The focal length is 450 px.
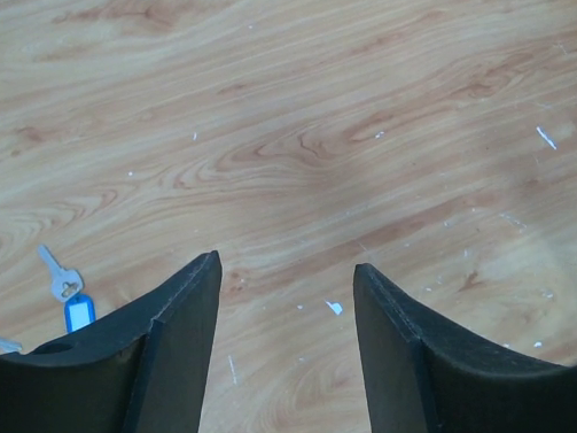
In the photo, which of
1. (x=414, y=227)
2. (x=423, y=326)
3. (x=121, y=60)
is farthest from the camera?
(x=121, y=60)

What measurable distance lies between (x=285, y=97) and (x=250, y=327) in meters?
0.208

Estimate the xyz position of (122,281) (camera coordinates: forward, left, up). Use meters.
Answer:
(0.362, 0.135, -0.053)

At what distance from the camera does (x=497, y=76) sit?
0.430 m

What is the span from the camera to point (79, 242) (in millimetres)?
369

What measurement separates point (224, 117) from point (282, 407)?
0.249 metres

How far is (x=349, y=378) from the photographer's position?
1.145ft

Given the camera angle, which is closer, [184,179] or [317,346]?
[317,346]

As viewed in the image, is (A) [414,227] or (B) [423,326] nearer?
(B) [423,326]

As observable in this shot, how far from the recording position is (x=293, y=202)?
0.386m

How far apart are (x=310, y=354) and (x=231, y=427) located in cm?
8.1

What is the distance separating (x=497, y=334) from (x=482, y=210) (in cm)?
10.5

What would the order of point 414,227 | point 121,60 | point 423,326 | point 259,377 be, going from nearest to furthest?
point 423,326, point 259,377, point 414,227, point 121,60

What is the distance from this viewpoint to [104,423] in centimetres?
6.0

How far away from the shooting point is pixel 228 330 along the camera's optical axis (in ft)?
1.165

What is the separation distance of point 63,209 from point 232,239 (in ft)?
0.477

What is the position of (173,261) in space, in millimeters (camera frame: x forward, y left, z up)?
(368, 94, -37)

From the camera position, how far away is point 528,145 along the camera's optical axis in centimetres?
41.1

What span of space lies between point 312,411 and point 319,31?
1.122 ft

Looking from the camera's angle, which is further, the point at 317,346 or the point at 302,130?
the point at 302,130

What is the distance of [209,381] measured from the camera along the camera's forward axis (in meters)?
0.344

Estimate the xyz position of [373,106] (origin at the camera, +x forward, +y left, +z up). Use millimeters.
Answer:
(415, -79, 102)

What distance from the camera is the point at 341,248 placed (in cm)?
37.7
